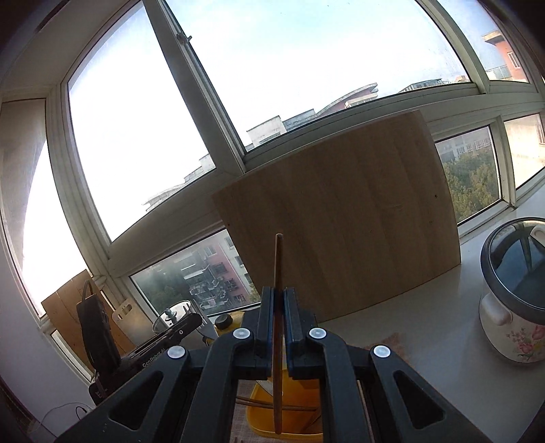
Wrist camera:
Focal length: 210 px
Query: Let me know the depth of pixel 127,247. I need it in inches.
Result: 24.8 in
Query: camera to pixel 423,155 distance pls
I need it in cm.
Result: 36.5 cm
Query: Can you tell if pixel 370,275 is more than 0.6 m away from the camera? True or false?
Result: false
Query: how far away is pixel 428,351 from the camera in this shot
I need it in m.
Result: 0.273 m
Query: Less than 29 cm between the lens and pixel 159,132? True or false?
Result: false
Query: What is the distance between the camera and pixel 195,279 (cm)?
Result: 71.8 cm
